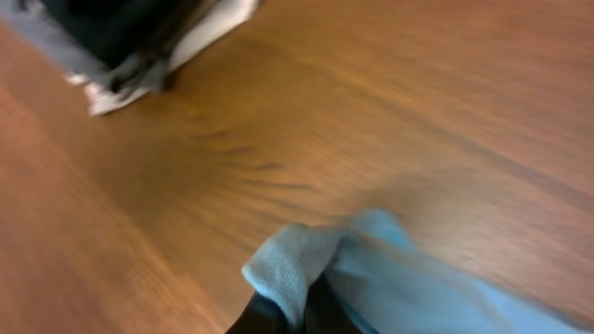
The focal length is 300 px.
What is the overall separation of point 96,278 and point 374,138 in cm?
27.7

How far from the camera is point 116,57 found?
245 mm

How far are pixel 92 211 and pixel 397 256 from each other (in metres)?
0.29

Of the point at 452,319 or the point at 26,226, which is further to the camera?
the point at 26,226

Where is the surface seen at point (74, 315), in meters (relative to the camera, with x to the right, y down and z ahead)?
(-0.198, 0.136, 0.269)

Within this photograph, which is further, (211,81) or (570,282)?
(211,81)

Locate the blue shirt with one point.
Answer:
(297, 264)

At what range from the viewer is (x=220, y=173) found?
26.6cm

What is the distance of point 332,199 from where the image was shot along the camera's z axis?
0.23m

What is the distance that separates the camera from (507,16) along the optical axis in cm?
23.1

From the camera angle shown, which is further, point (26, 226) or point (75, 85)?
point (75, 85)

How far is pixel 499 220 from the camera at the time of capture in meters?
0.20

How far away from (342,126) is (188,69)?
0.573 ft

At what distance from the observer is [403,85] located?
0.24 m

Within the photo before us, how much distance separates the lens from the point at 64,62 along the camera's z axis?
300 mm

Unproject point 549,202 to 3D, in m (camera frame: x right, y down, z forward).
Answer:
(0.164, 0.024, 0.191)

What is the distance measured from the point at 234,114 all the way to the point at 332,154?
0.332ft

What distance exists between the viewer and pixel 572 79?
20.6 centimetres
